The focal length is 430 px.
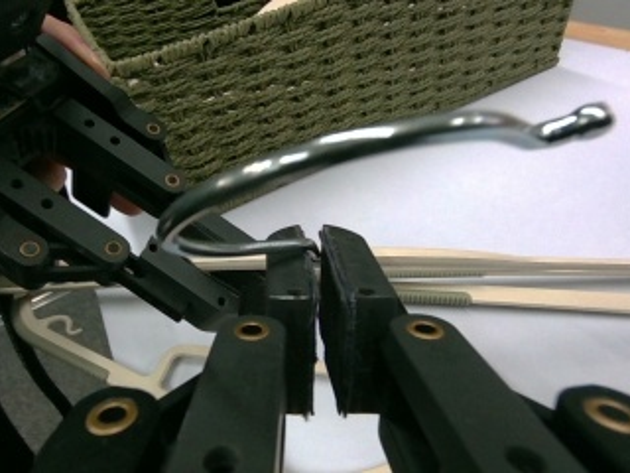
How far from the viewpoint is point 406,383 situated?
2.57 inches

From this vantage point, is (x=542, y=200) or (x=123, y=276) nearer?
(x=123, y=276)

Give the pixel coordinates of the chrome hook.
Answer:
(371, 144)

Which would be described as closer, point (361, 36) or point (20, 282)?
point (20, 282)

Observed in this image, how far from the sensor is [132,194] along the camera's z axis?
151 millimetres

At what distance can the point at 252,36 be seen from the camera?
0.835 ft

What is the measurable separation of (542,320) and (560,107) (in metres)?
0.220

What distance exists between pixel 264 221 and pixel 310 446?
158 millimetres

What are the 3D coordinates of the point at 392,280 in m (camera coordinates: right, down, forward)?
(0.042, 0.024, 0.240)

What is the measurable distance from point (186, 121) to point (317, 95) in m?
0.094

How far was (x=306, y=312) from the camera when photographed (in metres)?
0.080

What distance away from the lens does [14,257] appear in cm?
10.7

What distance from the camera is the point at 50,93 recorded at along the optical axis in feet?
0.440

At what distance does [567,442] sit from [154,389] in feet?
0.624

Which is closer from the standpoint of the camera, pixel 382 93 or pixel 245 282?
pixel 245 282

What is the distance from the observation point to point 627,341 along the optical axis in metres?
0.203

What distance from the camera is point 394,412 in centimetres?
7.4

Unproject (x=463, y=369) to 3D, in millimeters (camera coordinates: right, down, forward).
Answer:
(21, 19, 64)
